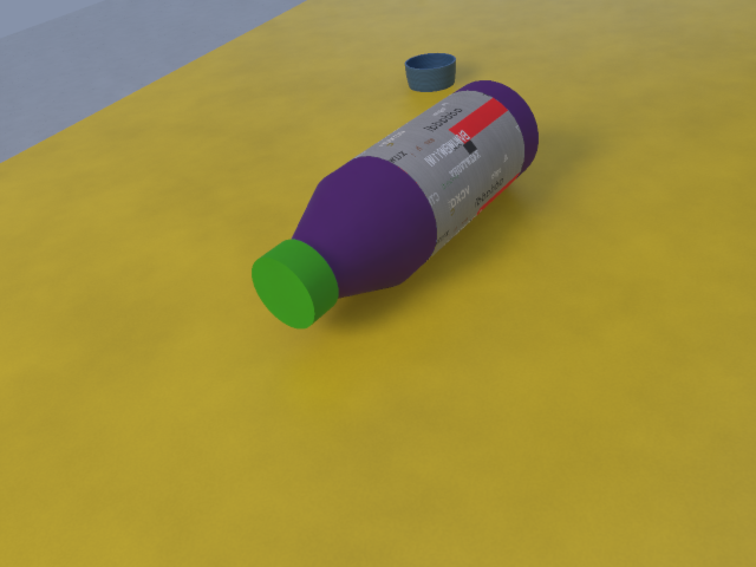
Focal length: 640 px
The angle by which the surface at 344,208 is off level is 28 degrees.
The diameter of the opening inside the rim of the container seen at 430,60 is 3 centimeters.
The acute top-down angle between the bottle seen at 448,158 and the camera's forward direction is 41 degrees.
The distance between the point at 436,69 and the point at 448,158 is 20 centimeters.
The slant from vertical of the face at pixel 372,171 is 78 degrees.
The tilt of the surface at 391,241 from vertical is 15 degrees.
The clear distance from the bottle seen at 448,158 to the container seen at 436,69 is 12 centimeters.
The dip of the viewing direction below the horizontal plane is 36 degrees.
